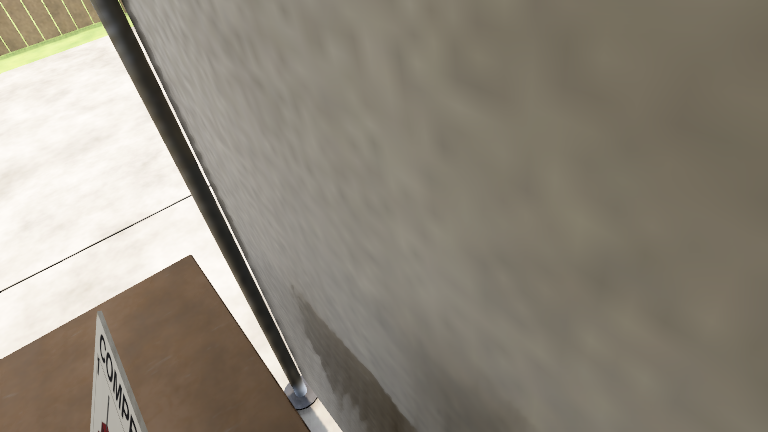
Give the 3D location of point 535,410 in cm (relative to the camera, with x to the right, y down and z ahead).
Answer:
(9.2, 11.8, 30.3)

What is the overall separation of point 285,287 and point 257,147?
0.39 metres

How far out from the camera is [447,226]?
0.28 metres

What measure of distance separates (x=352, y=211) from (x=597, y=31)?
0.27m

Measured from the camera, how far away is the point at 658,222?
0.526 feet

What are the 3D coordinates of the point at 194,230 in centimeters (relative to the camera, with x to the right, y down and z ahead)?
(-81.4, 6.2, 214.4)

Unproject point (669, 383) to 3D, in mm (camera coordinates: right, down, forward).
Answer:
(111, 65, 194)

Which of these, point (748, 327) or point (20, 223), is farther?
point (20, 223)

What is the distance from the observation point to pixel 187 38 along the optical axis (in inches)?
21.28

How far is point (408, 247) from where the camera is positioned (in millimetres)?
336

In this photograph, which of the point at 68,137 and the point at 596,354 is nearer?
the point at 596,354

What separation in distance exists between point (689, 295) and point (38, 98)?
14.263ft

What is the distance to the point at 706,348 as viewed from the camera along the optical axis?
6.71 inches

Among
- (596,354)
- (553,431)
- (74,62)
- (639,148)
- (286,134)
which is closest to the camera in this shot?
(639,148)

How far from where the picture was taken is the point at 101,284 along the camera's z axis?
197.6 cm

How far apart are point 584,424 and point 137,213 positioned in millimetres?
2393

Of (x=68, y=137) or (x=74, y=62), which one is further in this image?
(x=74, y=62)

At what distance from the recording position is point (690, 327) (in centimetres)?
17.2

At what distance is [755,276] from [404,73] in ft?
0.52

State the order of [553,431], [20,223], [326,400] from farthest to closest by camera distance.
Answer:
1. [20,223]
2. [326,400]
3. [553,431]

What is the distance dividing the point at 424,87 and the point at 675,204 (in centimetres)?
11.7

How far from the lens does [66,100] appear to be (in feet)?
11.34

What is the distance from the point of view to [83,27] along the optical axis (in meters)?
4.80
